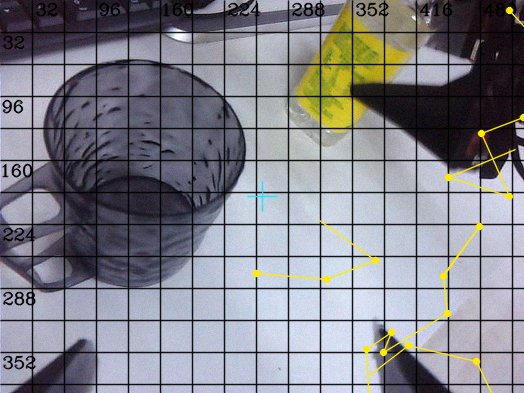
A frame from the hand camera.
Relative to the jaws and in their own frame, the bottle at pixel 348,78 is 6.3 cm to the right, 2.6 cm up and 20.3 cm forward.
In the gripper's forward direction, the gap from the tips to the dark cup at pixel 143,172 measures 15.1 cm.
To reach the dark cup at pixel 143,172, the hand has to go left.
